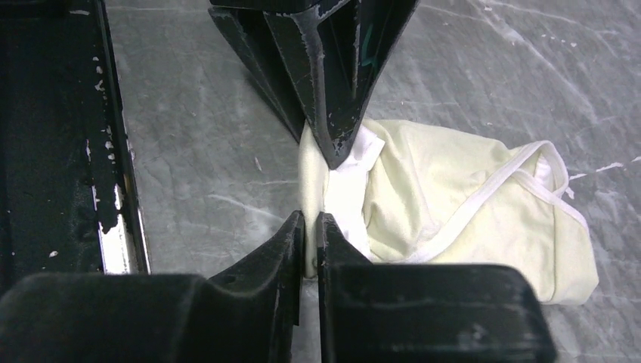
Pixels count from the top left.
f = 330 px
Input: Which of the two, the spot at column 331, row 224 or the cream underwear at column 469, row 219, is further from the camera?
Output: the cream underwear at column 469, row 219
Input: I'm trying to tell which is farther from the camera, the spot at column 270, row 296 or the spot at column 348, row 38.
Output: the spot at column 348, row 38
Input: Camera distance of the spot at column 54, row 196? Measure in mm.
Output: 136 mm
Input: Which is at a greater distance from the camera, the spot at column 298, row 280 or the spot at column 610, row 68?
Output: the spot at column 610, row 68
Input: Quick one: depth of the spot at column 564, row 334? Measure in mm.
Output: 191 mm
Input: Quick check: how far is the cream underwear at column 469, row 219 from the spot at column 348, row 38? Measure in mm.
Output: 113 mm
